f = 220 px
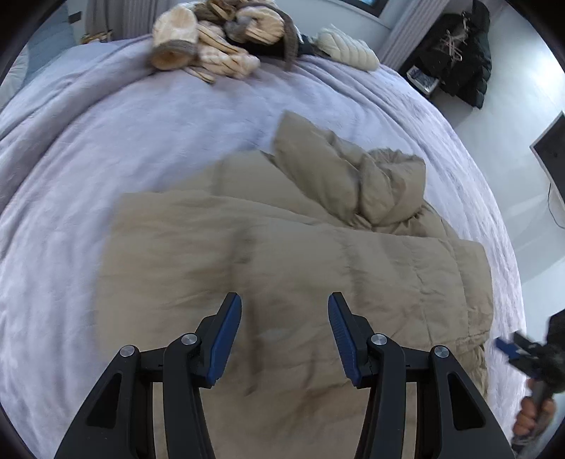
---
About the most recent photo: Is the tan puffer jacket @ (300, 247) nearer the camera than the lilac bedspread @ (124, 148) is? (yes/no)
Yes
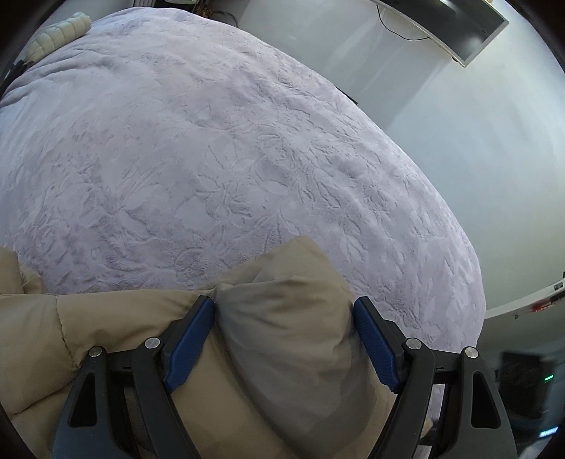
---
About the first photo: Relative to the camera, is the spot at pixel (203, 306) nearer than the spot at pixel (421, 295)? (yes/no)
Yes
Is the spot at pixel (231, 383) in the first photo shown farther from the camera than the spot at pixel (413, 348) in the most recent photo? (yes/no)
Yes
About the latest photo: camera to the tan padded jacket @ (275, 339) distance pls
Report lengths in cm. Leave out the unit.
10.5
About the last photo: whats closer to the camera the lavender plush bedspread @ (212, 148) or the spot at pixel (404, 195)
lavender plush bedspread @ (212, 148)
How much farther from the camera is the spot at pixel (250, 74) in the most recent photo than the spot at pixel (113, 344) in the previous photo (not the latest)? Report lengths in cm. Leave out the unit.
18.2
